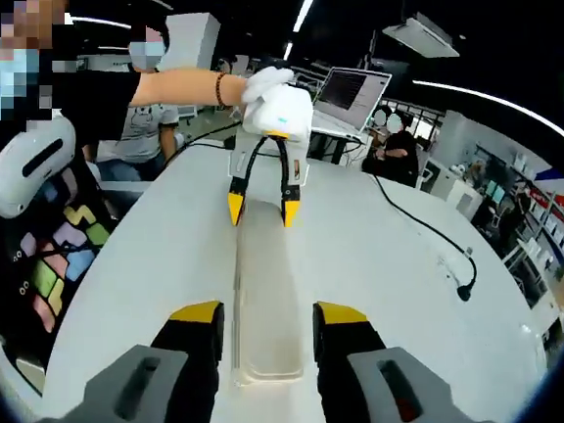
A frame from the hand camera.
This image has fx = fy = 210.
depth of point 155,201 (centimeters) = 29.1
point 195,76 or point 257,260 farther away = point 195,76
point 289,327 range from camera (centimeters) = 15.8
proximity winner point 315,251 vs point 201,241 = point 201,241
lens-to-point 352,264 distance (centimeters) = 28.3
